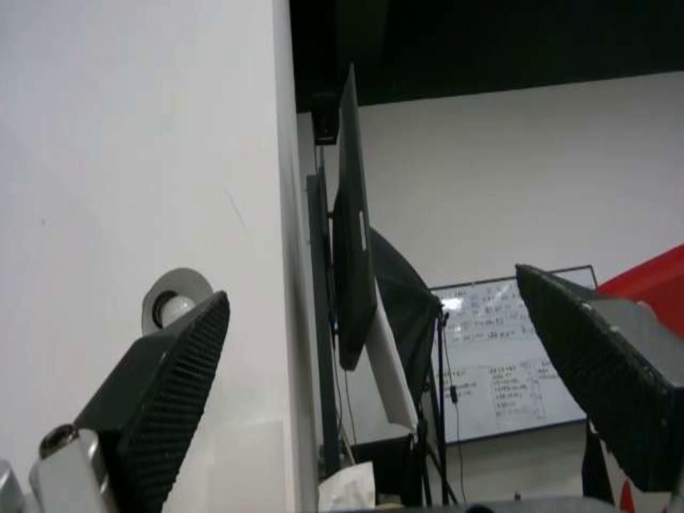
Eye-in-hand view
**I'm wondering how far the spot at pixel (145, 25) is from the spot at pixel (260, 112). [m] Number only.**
0.45

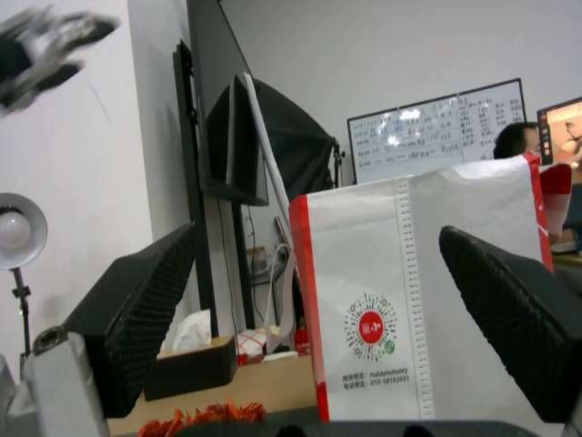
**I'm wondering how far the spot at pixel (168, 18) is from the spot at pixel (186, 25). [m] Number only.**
0.16

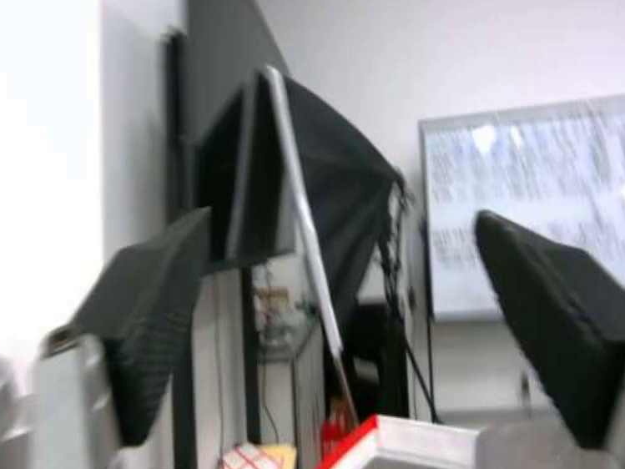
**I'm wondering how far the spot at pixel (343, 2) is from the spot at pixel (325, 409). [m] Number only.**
2.02

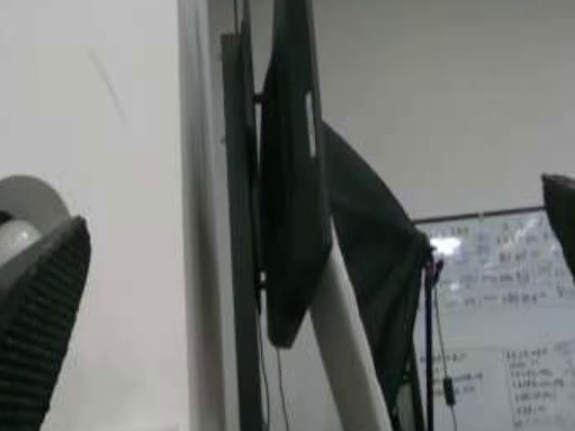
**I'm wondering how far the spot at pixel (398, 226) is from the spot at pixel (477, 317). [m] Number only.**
1.35

